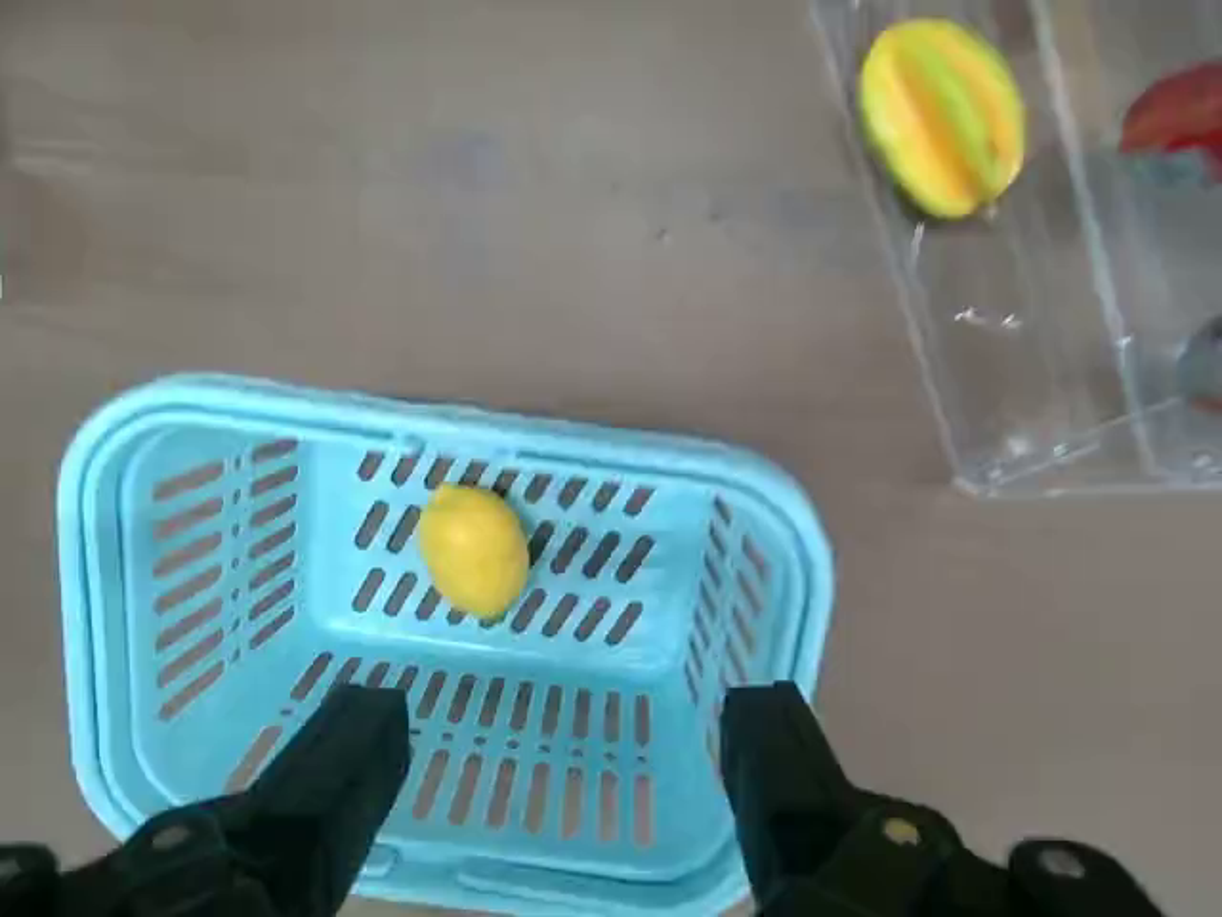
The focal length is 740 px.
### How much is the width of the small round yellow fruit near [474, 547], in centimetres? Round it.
Looks like 8 cm.

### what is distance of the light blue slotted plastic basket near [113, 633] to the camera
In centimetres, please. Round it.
It's about 34 cm away.

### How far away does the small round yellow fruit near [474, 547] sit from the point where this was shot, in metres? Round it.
I'd say 0.46 m.

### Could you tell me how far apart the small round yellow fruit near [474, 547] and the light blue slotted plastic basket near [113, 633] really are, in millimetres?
My estimate is 188 mm.

